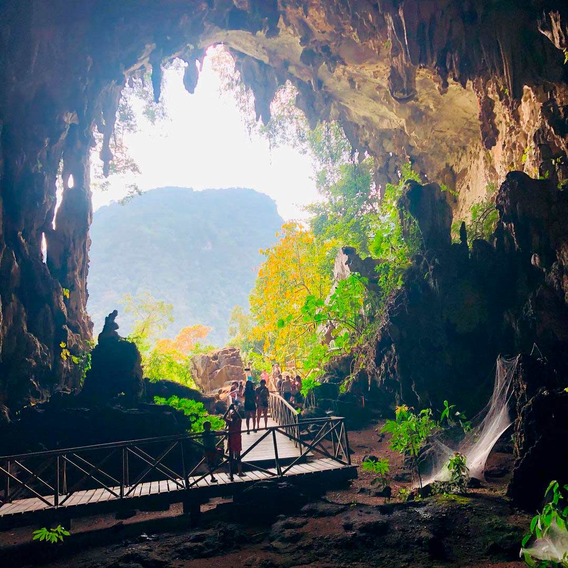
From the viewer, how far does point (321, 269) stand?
78.9ft

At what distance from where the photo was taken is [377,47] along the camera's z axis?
15641mm

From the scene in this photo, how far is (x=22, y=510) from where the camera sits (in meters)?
7.02

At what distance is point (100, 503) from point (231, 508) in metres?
2.32

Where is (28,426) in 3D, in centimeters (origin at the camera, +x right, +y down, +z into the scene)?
(-614, 341, 991)

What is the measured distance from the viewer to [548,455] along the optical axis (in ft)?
21.0

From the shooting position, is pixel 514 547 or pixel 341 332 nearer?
pixel 514 547

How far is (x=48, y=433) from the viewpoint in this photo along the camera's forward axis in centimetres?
988

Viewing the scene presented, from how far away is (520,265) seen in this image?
11109 mm

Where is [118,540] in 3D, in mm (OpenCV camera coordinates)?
(-2820, 4357, 7016)

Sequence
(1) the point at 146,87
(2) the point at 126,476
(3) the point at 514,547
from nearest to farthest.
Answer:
(3) the point at 514,547 → (2) the point at 126,476 → (1) the point at 146,87

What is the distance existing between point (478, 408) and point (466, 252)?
4486 millimetres

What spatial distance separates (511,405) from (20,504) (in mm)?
9372

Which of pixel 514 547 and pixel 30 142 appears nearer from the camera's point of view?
pixel 514 547

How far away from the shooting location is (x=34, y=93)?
1471 cm

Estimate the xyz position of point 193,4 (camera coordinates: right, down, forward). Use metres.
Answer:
(-4.10, -12.69, 18.78)

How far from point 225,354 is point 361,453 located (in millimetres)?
16456

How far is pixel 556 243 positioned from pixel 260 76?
18536 mm

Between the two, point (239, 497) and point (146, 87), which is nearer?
point (239, 497)

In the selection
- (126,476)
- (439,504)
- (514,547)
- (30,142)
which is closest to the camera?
(514,547)

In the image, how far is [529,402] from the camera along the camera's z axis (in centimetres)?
684

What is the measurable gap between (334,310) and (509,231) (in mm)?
6841

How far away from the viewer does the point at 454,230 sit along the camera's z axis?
15.9 metres
